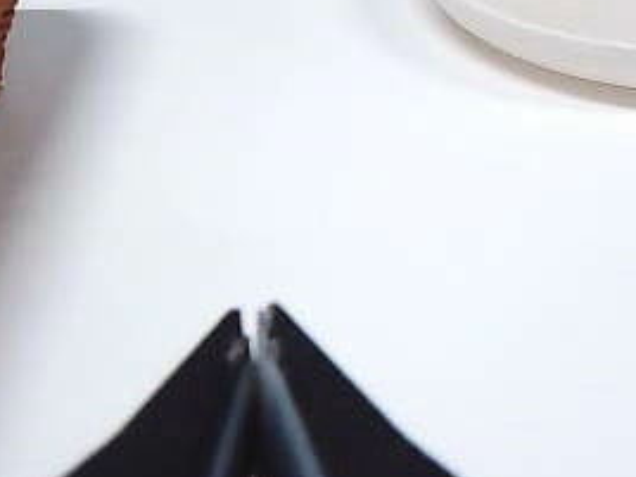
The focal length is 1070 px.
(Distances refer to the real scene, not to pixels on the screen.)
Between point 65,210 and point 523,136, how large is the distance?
15.2 cm

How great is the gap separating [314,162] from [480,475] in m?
0.133

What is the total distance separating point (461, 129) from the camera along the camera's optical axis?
0.363m

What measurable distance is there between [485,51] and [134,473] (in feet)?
1.096

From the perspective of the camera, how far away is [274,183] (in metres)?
0.344

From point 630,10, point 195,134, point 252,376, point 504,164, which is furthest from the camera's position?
point 630,10

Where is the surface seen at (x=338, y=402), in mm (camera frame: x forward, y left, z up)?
(107, -2, -16)

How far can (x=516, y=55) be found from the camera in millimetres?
381

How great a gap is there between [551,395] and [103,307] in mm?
122

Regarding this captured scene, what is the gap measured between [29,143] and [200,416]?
0.937 feet

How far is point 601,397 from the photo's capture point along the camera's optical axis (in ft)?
0.879

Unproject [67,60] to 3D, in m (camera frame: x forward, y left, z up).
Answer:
(0.418, 0.100, 0.071)

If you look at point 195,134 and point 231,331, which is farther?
point 195,134

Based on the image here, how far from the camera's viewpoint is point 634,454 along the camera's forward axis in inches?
10.04

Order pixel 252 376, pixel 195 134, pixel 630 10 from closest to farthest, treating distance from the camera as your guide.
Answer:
1. pixel 252 376
2. pixel 195 134
3. pixel 630 10

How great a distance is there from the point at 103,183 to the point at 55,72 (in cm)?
8.3

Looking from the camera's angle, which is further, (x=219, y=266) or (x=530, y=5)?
(x=530, y=5)

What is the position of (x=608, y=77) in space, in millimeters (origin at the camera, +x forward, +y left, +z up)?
(358, -96, 54)

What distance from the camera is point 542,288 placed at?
0.978 ft

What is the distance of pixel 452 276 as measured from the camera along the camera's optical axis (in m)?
0.304

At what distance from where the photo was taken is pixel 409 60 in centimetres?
40.2

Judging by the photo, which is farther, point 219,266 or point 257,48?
point 257,48

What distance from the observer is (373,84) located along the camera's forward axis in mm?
389
